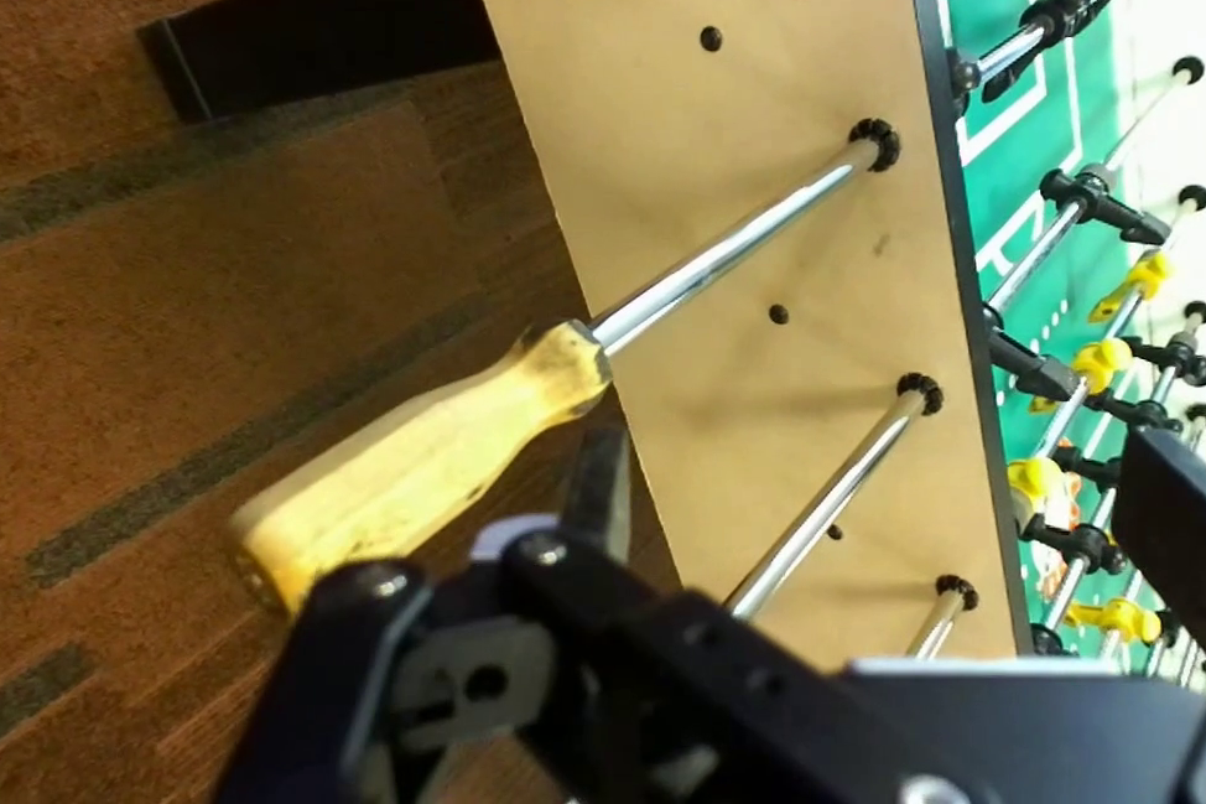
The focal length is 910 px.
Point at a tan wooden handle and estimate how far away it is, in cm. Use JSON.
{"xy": [398, 480], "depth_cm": 24.9}
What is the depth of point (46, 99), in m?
0.934
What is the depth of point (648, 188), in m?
0.590
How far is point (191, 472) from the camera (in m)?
1.072
